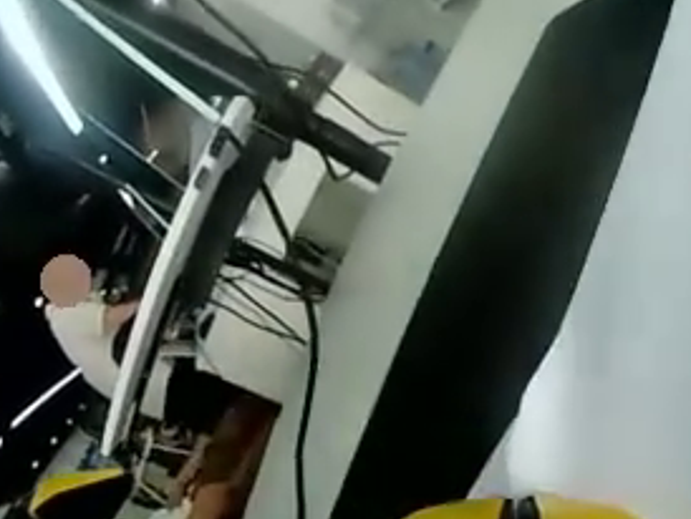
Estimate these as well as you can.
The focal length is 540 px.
**Question:** Estimate the distance between the camera and point x=437, y=23. Roughly is fine.
**Answer:** Depth: 3177 millimeters.

**Question:** What's the camera depth reading for point x=475, y=154? Roughly is fine.
**Answer:** I'd estimate 273 millimeters.

**Question:** How much distance separates the camera from point x=109, y=384? Roughly is fine.
**Answer:** Maybe 2030 millimeters.

**Question:** I need the actual distance from point x=475, y=154 to point x=200, y=210, not the on-screen one. Roughly is fine.
**Answer:** They're about 193 millimeters apart.

**Question:** quick q: point x=664, y=210 under 240 millimeters from the cam?
**Answer:** Yes

**Question:** Please compute the straight-line distance between point x=583, y=28 and point x=109, y=384. Roughly is fine.
**Answer:** Roughly 2210 millimeters.

